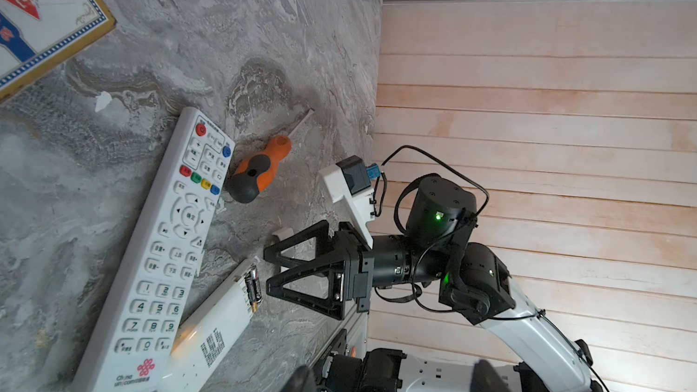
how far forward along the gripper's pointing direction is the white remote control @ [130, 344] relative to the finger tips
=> 74 mm forward.
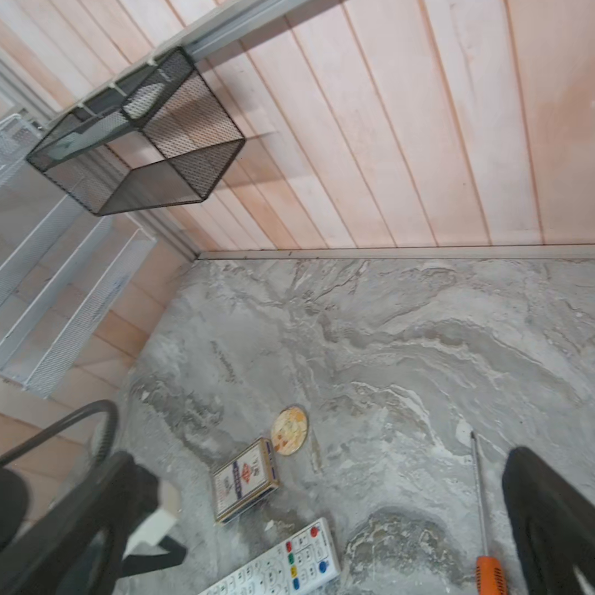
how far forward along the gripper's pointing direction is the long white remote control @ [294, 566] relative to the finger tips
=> 151 mm forward.
